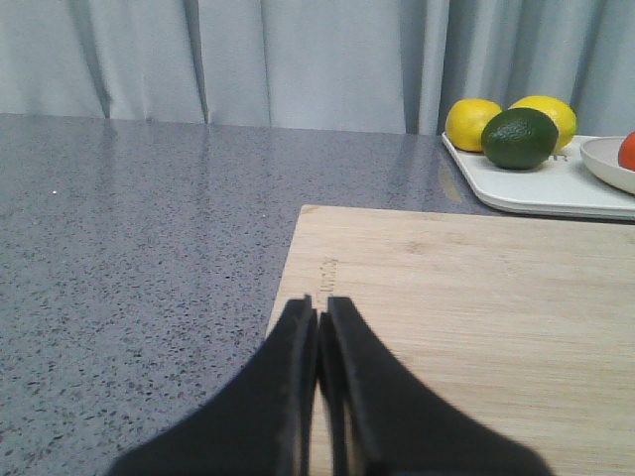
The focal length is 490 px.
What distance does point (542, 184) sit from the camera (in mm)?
492

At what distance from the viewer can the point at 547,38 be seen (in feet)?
2.147

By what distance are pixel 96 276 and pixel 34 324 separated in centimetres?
5.2

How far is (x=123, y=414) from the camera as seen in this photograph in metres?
0.201

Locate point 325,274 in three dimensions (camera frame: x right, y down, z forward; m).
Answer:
(0.005, 0.035, 0.293)

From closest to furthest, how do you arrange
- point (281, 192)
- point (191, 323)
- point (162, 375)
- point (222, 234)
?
point (162, 375) → point (191, 323) → point (222, 234) → point (281, 192)

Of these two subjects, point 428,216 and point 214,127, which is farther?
point 214,127

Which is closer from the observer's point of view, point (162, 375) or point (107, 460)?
point (107, 460)

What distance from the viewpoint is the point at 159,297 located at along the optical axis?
11.07 inches

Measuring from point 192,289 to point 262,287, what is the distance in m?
0.041

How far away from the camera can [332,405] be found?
0.323 ft

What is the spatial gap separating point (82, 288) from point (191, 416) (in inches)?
9.91

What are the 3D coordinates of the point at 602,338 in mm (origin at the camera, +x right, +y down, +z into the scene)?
(140, 61, 242)

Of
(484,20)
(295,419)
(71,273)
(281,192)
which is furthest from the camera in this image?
(484,20)

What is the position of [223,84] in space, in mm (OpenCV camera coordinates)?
(-129, -179, 666)

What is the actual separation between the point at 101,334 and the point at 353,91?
0.508 metres

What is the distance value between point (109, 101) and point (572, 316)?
649 mm

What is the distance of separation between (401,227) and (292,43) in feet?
1.299

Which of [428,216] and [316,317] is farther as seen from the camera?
[428,216]

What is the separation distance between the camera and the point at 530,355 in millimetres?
229

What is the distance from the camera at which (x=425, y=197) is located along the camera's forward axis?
456 mm

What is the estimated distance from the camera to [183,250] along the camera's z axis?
0.338 metres

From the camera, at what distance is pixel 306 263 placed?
0.998ft
